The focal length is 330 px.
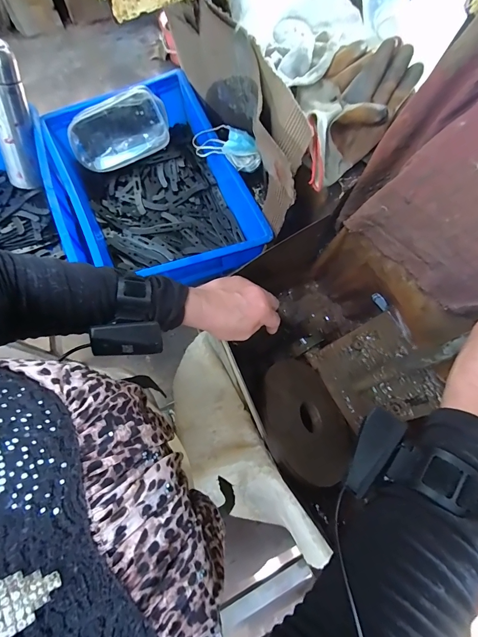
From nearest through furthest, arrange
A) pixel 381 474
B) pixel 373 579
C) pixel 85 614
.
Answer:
pixel 85 614
pixel 373 579
pixel 381 474

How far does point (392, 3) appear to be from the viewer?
49.8 cm

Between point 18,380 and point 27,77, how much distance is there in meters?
1.789

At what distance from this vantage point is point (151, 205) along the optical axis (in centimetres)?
68.2

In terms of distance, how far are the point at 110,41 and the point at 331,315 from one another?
1879 millimetres

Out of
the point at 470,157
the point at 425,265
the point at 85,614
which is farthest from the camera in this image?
the point at 425,265

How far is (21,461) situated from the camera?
0.173m

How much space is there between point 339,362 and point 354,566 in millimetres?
351

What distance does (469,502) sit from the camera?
0.686ft

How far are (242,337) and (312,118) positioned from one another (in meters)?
0.291

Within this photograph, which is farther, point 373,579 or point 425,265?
point 425,265

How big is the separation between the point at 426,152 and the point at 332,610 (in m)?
0.404

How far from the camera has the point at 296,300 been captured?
655 millimetres

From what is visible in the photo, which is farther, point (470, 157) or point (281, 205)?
point (281, 205)

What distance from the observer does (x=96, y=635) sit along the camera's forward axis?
15.4 centimetres

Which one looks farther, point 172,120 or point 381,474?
point 172,120

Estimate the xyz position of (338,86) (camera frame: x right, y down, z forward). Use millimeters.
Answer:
(136, -319, 449)

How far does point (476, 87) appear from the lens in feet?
1.037

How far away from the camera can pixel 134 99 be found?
2.069 ft

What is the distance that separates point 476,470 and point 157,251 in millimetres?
594

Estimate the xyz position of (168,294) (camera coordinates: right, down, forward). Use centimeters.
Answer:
(-7.8, -2.7, 36.2)

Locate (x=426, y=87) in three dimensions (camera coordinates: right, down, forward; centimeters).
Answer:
(20.0, -24.7, 34.9)

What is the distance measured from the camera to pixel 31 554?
15.6 centimetres
